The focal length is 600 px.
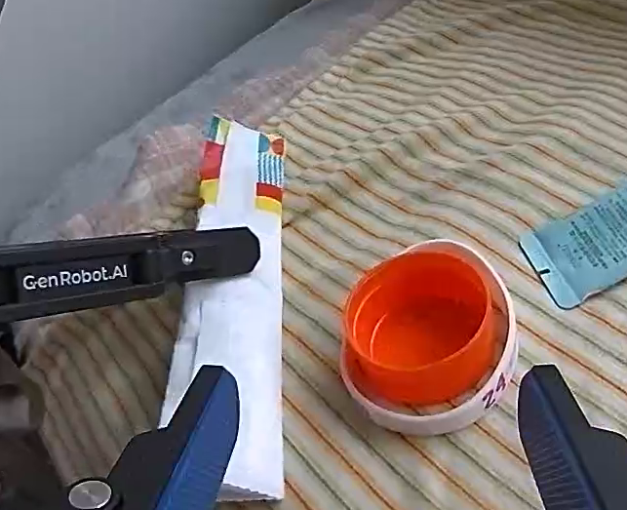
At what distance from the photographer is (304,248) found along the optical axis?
0.844 feet

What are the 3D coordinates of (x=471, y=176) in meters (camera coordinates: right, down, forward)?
(0.067, -0.033, 0.246)

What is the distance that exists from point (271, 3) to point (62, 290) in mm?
442

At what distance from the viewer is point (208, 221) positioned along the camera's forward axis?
0.259 metres

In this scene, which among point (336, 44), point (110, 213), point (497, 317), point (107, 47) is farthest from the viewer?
point (107, 47)

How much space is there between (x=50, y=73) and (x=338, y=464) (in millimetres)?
409

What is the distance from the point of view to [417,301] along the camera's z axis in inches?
7.61

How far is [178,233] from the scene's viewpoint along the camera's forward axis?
0.208m

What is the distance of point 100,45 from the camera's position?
456 millimetres

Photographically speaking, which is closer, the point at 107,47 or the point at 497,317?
the point at 497,317

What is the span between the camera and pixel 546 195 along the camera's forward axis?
22.2cm

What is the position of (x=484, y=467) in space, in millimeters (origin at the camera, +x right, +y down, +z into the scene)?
(48, 62, 160)

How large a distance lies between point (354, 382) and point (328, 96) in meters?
0.203

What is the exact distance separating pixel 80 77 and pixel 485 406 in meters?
0.427

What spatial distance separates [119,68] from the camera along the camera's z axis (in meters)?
0.476

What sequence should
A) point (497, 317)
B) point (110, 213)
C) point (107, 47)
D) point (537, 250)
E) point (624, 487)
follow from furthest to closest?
point (107, 47) → point (110, 213) → point (537, 250) → point (497, 317) → point (624, 487)

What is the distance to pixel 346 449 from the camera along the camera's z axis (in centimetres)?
17.8

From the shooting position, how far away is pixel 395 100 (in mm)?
310

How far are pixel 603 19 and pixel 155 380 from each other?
0.980 feet

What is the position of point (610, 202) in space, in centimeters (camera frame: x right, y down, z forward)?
(10.9, -1.9, 20.0)

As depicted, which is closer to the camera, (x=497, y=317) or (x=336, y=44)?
(x=497, y=317)

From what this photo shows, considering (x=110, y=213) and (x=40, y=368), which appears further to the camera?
(x=110, y=213)

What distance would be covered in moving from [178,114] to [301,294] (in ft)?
0.740
